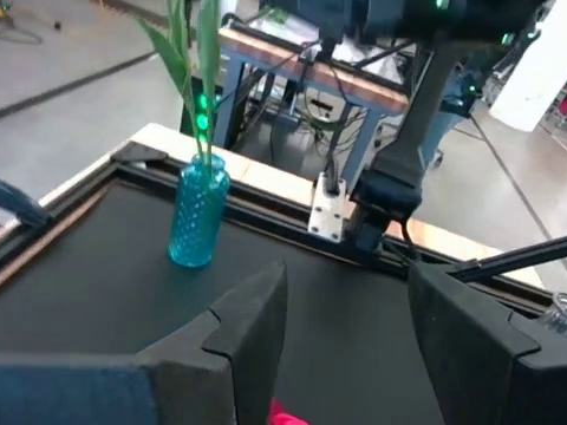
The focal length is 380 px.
[request] Compare the spot at pixel x=551, y=188 with the spot at pixel x=481, y=228: which one is closer to the camera?
[reply] spot at pixel x=481, y=228
[request] Compare the spot at pixel x=259, y=148 with the spot at pixel x=301, y=260: which one is closer to the camera?
[reply] spot at pixel x=301, y=260
[request] Compare the spot at pixel x=30, y=162 with the spot at pixel x=443, y=397: which one is closer to the camera?
[reply] spot at pixel x=443, y=397
[request] Give me the depth of the spot at pixel x=33, y=27. In m, please. Roughly is fine. Number only.
[reply] 3.2
